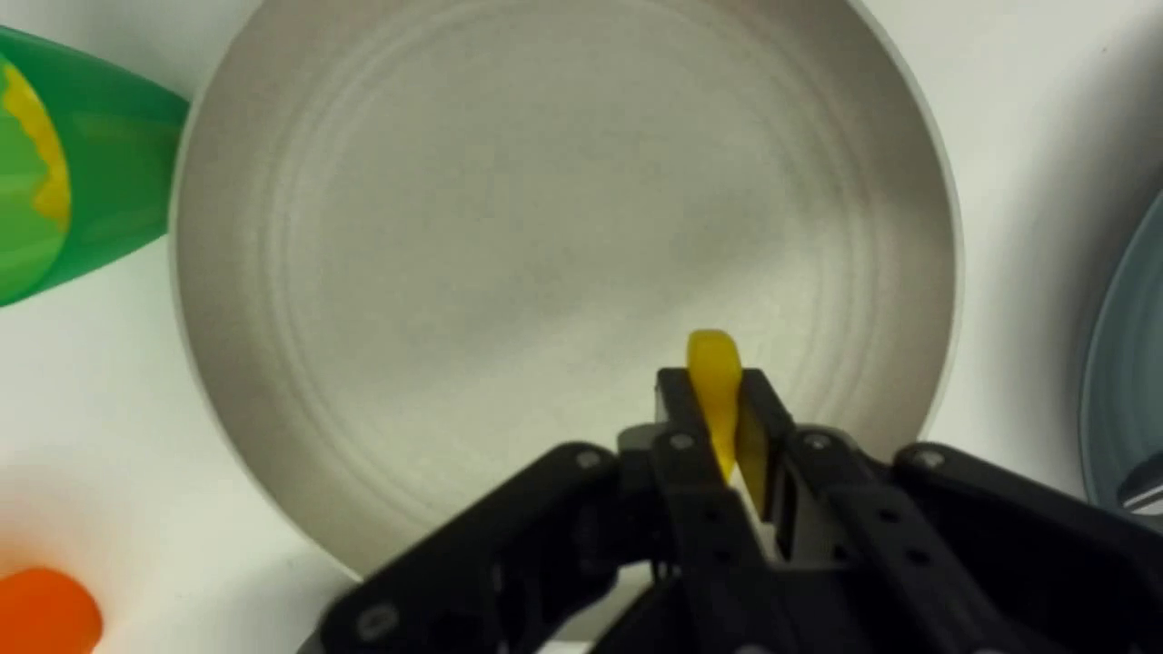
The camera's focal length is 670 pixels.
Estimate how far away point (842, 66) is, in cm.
20.4
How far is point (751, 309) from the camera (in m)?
0.23
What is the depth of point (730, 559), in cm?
8.9
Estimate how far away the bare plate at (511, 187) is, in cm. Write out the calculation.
True span: about 25.5 cm
Opposite edges: (178, 286), (955, 286)
Apparent span = 955 - 178 = 777 px
Depth = focal length * true span / apparent span = 670 * 25.5 / 777 = 22.0 cm
